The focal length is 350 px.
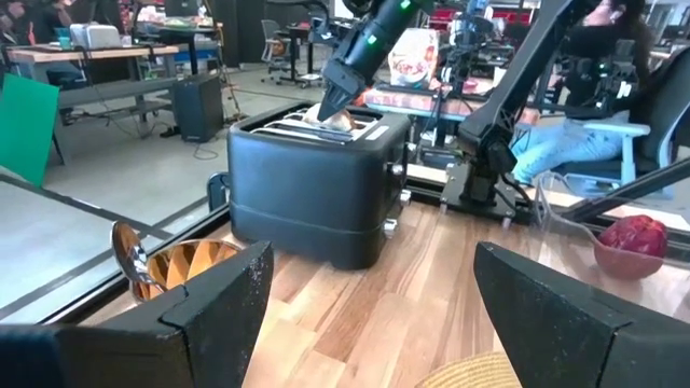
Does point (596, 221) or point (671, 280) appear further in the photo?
point (596, 221)

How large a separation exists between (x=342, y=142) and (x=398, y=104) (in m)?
1.484

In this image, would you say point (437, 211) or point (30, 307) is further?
point (30, 307)

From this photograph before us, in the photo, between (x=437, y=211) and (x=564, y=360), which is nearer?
(x=564, y=360)

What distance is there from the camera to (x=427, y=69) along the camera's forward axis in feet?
5.970

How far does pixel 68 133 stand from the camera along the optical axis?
11.332 feet

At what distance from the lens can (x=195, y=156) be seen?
3147 mm

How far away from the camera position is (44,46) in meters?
2.492

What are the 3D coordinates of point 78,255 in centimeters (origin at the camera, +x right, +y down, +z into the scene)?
(-140.7, 30.6, 180.7)

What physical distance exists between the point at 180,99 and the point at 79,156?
0.990 meters

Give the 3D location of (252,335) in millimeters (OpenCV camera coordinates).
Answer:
(-25, 36, 90)

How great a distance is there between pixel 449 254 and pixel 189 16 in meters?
4.171

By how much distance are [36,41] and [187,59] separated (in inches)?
54.44

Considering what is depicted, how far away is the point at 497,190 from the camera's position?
0.654m

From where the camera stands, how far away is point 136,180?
2637 mm

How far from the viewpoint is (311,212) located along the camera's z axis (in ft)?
1.478

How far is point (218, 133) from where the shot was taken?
366.1 centimetres
